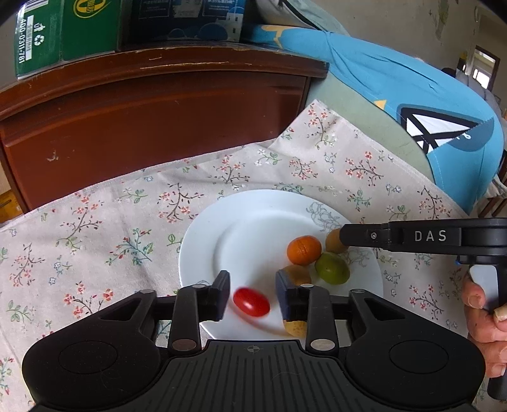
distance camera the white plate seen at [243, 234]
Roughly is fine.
25 centimeters.
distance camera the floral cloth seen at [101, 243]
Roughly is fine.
21 centimeters.
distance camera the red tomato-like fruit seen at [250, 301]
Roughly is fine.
17 centimeters.
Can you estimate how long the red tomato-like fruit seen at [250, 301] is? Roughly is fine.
3 centimeters.
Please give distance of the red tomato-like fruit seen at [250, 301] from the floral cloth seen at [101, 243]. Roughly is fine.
16 centimeters.
